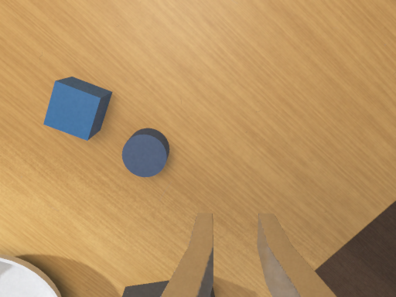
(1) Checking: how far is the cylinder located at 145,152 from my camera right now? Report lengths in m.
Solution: approx. 0.283 m
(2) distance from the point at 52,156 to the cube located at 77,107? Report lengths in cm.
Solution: approx. 6.8 cm
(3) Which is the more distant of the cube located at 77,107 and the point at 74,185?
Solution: the point at 74,185
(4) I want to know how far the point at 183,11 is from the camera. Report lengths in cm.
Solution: approx. 27.4 cm
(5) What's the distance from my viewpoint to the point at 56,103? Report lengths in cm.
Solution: approx. 26.3 cm
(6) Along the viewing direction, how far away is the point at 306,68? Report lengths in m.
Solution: approx. 0.283 m
